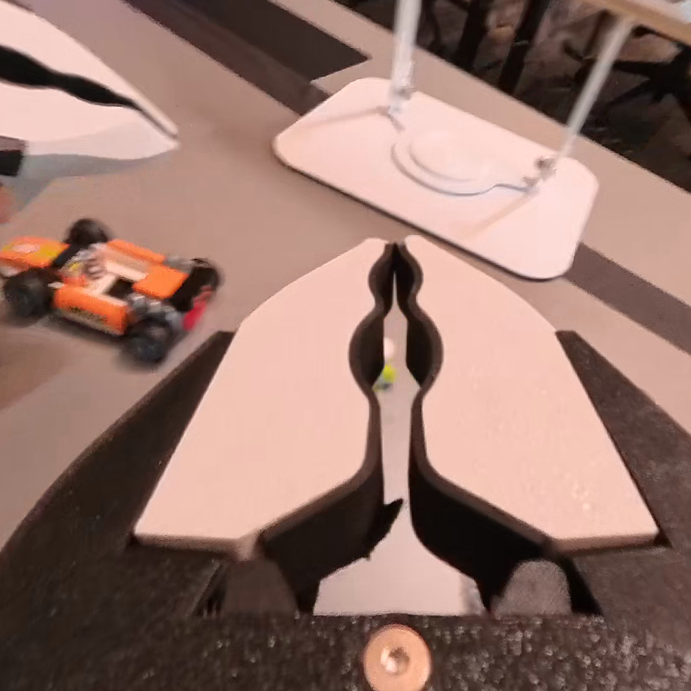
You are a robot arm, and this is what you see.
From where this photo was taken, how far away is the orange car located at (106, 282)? 28.8 cm
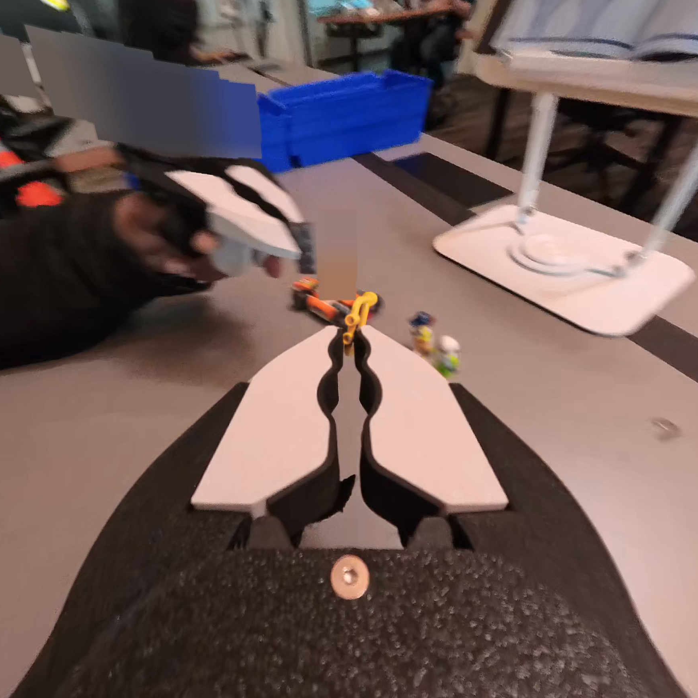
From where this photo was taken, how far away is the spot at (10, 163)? 166.5 cm
